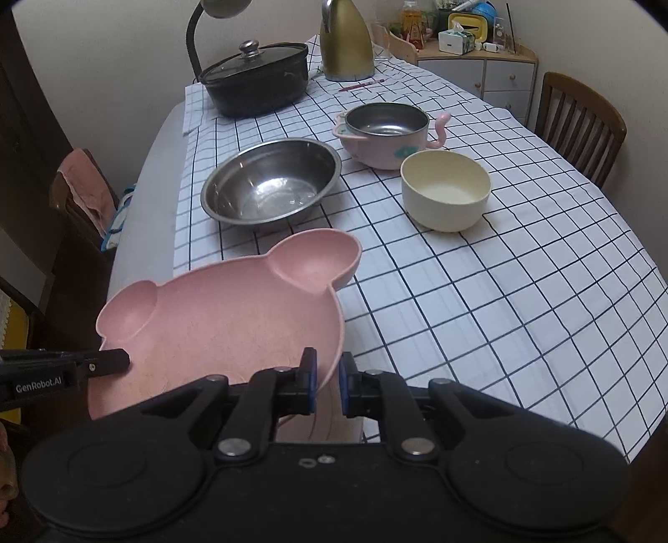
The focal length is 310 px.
Q1. Is there a cream bowl in this image? (yes/no)
A1. yes

Q2. What's the distance from my viewpoint to the point at [581, 214]?
A2. 34.3 centimeters

Q3. Do you have the checked tablecloth in sight? (yes/no)
A3. yes

Q4. Can you tell how far the gold jug is from the camera?
A4. 60.4 centimeters

Q5. At which pixel can you see the lidded black pot, and how far away, in centimetres?
A5. [255, 84], 53.9 centimeters

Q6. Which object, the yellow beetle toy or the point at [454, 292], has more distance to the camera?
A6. I can't spot any yellow beetle toy.

